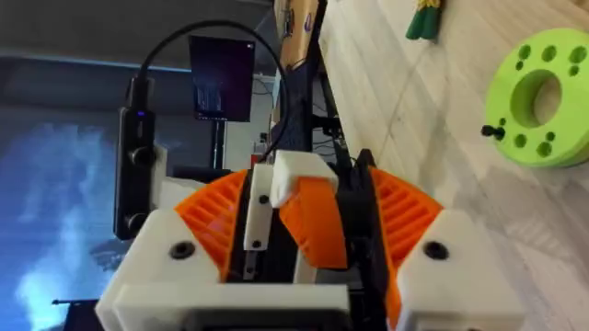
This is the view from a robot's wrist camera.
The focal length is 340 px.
1. i need the depth for pixel x=28, y=265
about 205.4 centimetres
2. What depth does the camera see the small dark screw at pixel x=492, y=131 at?
about 24.4 centimetres
3. What is the distance between the camera and pixel x=571, y=309?
about 21.1 centimetres
4. How far away does pixel x=148, y=204 sit from the point where this was shot?
about 31.7 centimetres
5. How much farther off is pixel x=230, y=61 than pixel x=250, y=258?
about 164.1 centimetres
6. Please identify which of pixel x=121, y=32 and pixel x=7, y=134 is nearest the camera.
pixel x=7, y=134
